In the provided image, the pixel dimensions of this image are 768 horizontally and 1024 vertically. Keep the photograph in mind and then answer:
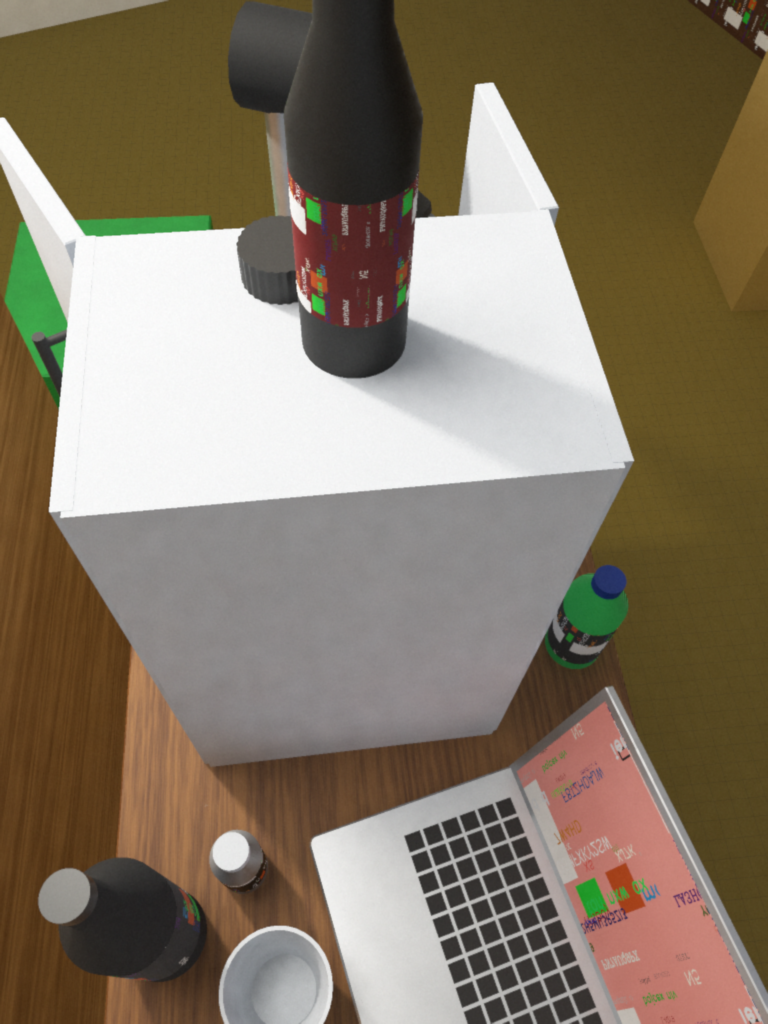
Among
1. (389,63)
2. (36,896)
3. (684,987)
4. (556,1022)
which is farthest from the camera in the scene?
(36,896)

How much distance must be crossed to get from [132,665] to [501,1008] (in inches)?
19.13

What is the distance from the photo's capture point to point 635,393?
2.192m

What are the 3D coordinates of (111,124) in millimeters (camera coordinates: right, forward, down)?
(-908, 2724, -1291)

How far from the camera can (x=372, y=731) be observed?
786 millimetres

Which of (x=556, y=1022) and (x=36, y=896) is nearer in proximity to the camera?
(x=556, y=1022)

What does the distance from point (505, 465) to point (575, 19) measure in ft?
11.064

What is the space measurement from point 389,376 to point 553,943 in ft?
1.851

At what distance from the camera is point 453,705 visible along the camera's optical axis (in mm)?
747

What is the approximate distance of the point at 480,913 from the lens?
749 millimetres

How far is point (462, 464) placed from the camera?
16.80 inches

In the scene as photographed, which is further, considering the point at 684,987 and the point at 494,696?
the point at 494,696

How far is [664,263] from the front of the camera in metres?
2.457

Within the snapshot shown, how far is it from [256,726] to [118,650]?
0.885 meters

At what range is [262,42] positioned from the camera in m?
0.594

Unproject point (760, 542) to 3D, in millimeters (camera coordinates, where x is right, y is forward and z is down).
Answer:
(904, 1964, 73)

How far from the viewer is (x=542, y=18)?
10.322 feet
